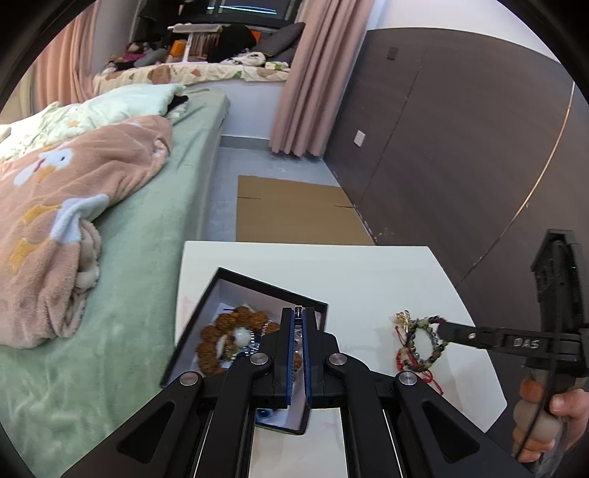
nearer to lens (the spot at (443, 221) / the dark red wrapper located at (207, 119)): no dark red wrapper in this image
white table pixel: (368, 272)
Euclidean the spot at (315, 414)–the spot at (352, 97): 1684 mm
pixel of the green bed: (155, 228)
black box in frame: yes
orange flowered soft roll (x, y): no orange flowered soft roll in view
